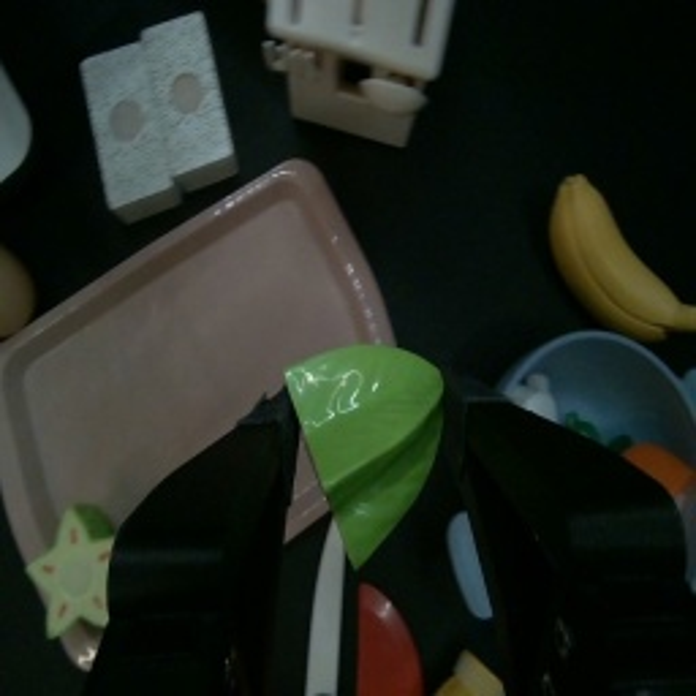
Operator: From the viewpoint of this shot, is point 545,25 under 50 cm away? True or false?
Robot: true
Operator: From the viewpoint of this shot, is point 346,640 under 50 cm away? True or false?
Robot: true
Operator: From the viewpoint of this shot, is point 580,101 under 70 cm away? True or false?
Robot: true
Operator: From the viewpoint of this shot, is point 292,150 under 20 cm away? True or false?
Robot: false
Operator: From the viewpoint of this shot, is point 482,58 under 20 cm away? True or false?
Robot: false
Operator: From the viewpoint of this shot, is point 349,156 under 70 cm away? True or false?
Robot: true
